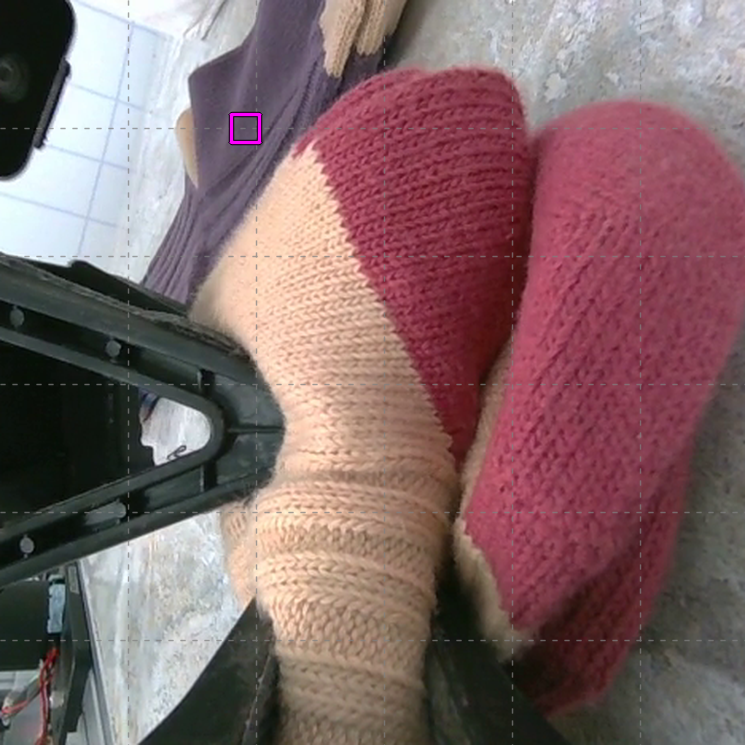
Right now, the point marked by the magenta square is 18.5 centimetres from the gripper tips.
